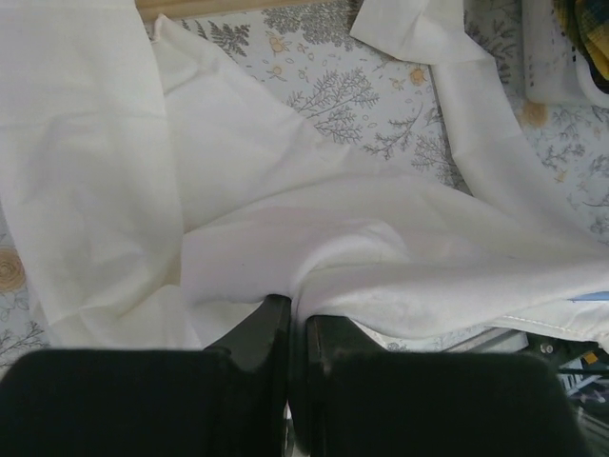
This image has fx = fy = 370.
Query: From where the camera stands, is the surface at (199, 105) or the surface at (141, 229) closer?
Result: The surface at (141, 229).
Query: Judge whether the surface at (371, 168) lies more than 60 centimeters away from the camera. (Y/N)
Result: N.
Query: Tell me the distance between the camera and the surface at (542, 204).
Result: About 37.3 centimeters.
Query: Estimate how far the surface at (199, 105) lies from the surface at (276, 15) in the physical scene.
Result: About 13.1 centimeters.
